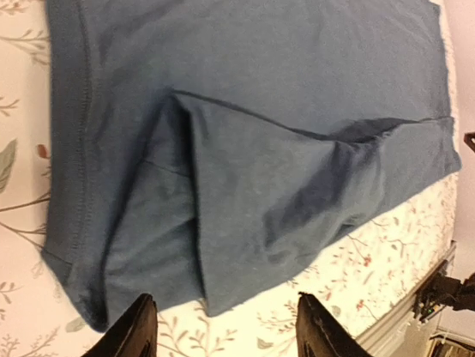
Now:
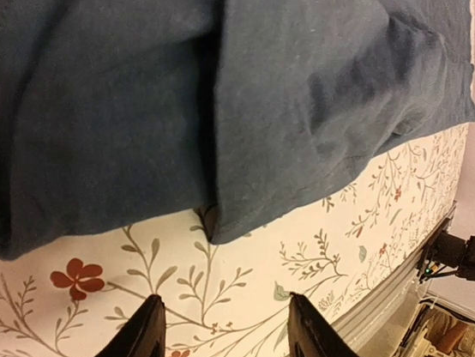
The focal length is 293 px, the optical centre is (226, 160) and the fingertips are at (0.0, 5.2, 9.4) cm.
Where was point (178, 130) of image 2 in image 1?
[183, 265]
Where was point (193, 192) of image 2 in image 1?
[193, 293]
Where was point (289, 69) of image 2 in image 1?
[246, 217]
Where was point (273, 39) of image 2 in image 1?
[231, 209]
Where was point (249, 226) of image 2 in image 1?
[230, 305]
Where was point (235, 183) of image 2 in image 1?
[215, 288]
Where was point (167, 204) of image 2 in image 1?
[180, 300]
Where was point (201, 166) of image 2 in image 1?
[197, 280]
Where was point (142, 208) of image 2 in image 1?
[166, 303]
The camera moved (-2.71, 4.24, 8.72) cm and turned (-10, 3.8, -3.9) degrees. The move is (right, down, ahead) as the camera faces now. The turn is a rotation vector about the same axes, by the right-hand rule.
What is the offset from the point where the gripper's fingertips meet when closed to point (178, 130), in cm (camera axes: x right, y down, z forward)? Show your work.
Same point in image 1: (183, 265)
Lens distortion: too large to triangulate
Depth by eye ≈ 9.7 cm
Right of the camera = (x - centre x) * depth / focal length = (178 - 226) * 9.7 / 293 = -1.6 cm
Down from the camera = (y - centre y) * depth / focal length = (130 - 160) * 9.7 / 293 = -1.0 cm
Offset = (right, down, depth) - fingertips = (-1.6, -1.0, 9.7) - (0.0, 5.2, 9.4) = (-1.6, -6.2, 0.3) cm
Is that point where the fingertips would close? no
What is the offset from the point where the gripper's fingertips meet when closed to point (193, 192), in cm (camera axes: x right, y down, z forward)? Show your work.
Same point in image 1: (193, 293)
Lens distortion: too large to triangulate
Depth by eye ≈ 10.4 cm
Right of the camera = (x - centre x) * depth / focal length = (193 - 226) * 10.4 / 293 = -1.2 cm
Down from the camera = (y - centre y) * depth / focal length = (192 - 160) * 10.4 / 293 = 1.1 cm
Offset = (right, down, depth) - fingertips = (-1.2, 1.1, 10.4) - (0.0, 5.2, 9.4) = (-1.2, -4.1, 1.0) cm
Is that point where the fingertips would close? no
